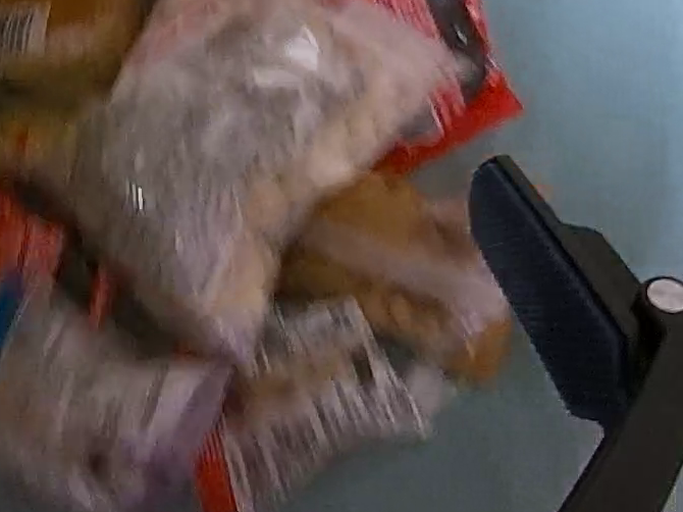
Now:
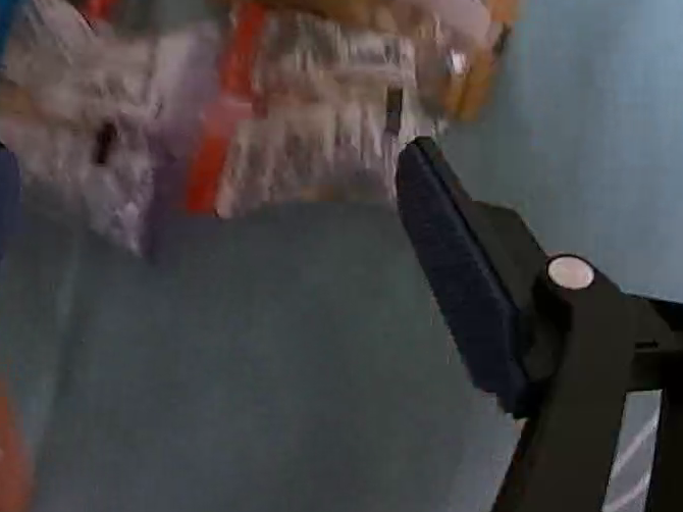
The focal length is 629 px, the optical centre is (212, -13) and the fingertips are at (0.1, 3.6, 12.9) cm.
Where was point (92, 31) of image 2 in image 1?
[94, 343]
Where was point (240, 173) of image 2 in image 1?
[246, 485]
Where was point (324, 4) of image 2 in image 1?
[335, 292]
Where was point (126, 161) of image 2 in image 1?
[122, 480]
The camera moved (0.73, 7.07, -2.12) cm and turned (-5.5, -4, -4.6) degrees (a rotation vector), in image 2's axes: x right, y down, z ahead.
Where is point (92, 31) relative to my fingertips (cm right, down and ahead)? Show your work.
Match in image 1: (94, 343)
Lens distortion: too large to triangulate
Depth by eye: about 17.5 cm
Right of the camera = (x - centre x) * depth / focal length = (92 - 212) * 17.5 / 629 = -3.3 cm
Down from the camera = (y - centre y) * depth / focal length = (31 - (-13)) * 17.5 / 629 = 1.2 cm
Offset = (right, down, depth) - fingertips = (-3.3, 1.2, 17.5) - (0.1, 3.6, 12.9) = (-3.4, -2.4, 4.6) cm
Would closing now pinch that exact spot? no
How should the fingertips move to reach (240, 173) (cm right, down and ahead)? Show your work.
Match in image 1: (246, 485)
Lens distortion: too large to triangulate
Depth by eye: about 16.2 cm
Right of the camera: about 0.7 cm
Down from the camera: about 5.0 cm
Offset = (right, down, depth) - fingertips = (0.7, 5.0, 16.2) - (0.1, 3.6, 12.9) = (0.6, 1.4, 3.3) cm
Would closing now pinch that exact spot? no
